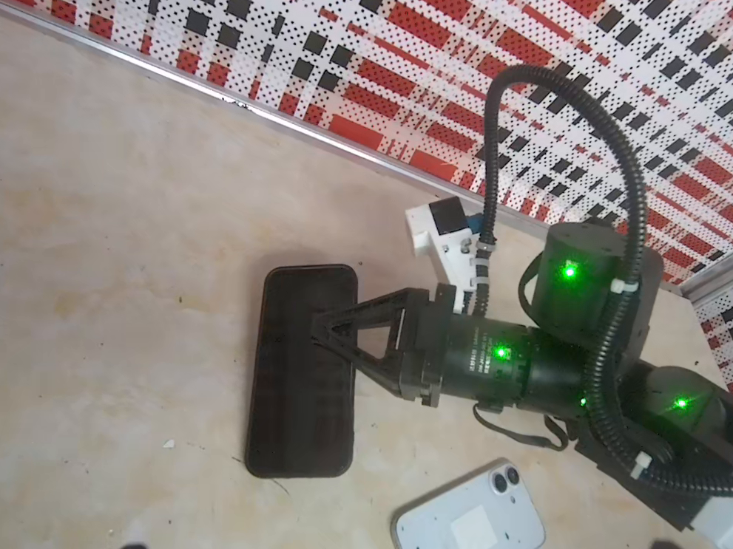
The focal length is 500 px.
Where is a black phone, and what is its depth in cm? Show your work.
Pixel: (301, 404)
Endpoints: (297, 477), (304, 265)
Size in pixels = sqrt((304 - 297)^2 + (477 - 265)^2) = 212 px
Physical size: about 16.3 cm
Distance = focal length * physical size / size in pixels = 500 * 16.3 / 212 = 38.4 cm
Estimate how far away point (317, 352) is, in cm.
40.7
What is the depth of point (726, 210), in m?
0.770
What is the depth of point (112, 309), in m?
0.348
